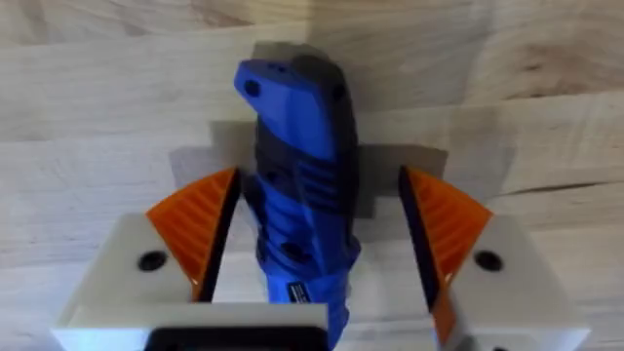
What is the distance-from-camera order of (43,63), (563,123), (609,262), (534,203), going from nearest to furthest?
(43,63) → (563,123) → (534,203) → (609,262)

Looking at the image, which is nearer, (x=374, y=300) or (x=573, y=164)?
(x=573, y=164)

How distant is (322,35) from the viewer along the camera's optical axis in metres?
0.156

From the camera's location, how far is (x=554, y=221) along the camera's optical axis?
0.730ft

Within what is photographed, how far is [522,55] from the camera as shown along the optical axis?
16.3cm

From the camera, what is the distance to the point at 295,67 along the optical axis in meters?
0.167

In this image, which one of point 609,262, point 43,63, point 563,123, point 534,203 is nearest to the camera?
point 43,63

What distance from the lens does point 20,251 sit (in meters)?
0.223

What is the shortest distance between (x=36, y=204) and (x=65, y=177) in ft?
0.097

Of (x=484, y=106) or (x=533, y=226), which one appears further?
(x=533, y=226)

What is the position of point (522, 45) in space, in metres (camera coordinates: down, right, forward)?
(-0.056, 0.093, 0.161)

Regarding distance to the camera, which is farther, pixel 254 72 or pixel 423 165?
pixel 423 165

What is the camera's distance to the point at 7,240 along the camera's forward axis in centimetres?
21.8

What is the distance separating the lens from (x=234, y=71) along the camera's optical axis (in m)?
0.164

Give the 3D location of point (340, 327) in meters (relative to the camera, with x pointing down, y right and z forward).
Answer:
(0.097, 0.015, 0.220)

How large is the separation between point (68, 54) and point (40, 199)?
3.67 inches

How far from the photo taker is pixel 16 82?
16.4 centimetres

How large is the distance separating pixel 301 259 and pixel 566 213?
166 mm

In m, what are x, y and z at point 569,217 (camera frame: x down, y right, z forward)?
(0.030, 0.158, 0.221)

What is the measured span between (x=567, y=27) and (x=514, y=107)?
40mm

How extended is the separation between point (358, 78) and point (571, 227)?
6.84 inches

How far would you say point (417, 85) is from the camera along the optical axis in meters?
0.170

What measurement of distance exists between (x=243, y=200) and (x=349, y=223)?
66 mm
